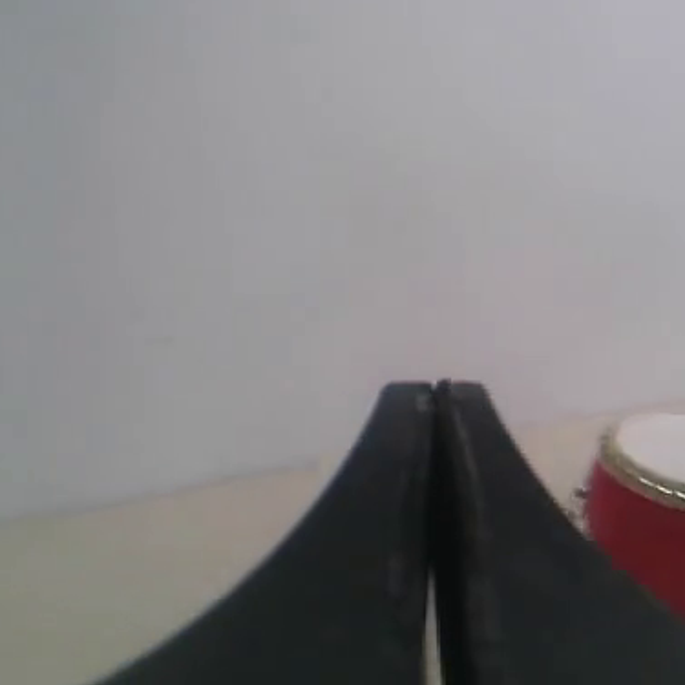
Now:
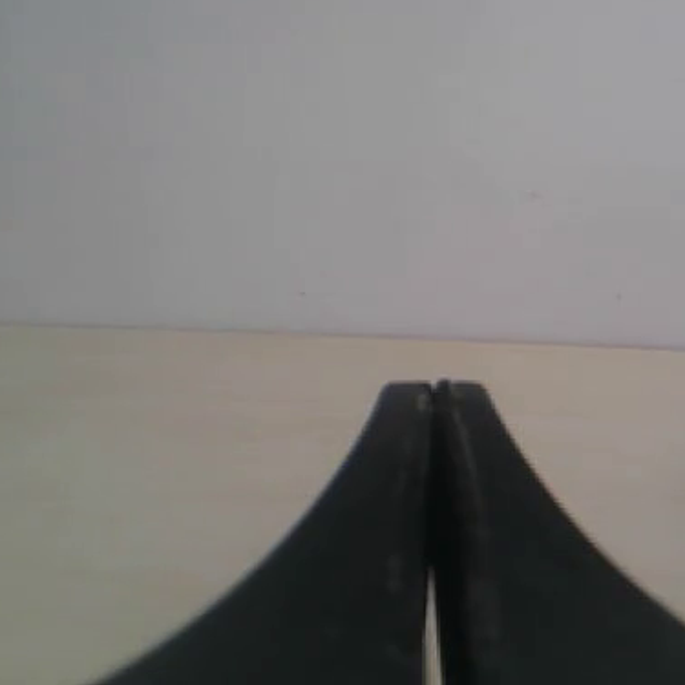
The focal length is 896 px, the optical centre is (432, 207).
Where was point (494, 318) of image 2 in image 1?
[144, 467]
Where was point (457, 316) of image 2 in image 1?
[104, 473]
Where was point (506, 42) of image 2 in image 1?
[121, 199]
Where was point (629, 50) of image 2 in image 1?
[245, 192]
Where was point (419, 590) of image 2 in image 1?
on the gripper
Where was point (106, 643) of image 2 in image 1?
out of view
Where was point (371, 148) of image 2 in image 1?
out of view
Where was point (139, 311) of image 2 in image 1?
out of view
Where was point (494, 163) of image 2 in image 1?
[124, 315]
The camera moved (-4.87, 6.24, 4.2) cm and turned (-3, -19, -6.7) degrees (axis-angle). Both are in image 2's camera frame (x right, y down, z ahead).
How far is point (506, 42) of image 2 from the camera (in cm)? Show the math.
Match in image 1: (121, 199)
Lens distortion: small
Corrected for the turn = (121, 199) rotated by (3, 19, 6.7) degrees = (434, 136)
Disparity in y = 136 - 42 = 94 px
Pixels from centre = 136 - 207 = -71 px
Depth = (focal length * move down - pixels from centre * move ahead) / disparity = (896 * 6.24 - (-71) * 4.2) / 94 = (5591.04 - (-298.2)) / 94 = 5889.24 / 94 = 62.7 cm
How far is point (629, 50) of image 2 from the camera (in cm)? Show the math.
Match in image 1: (245, 192)
Lens distortion: small
Corrected for the turn = (245, 192) rotated by (3, 19, 6.7) degrees = (550, 141)
Disparity in y = 141 - 50 = 91 px
Pixels from centre = 141 - 207 = -66 px
Depth = (focal length * move down - pixels from centre * move ahead) / disparity = (896 * 6.24 - (-66) * 4.2) / 91 = (5591.04 - (-277.2)) / 91 = 5868.24 / 91 = 64.5 cm
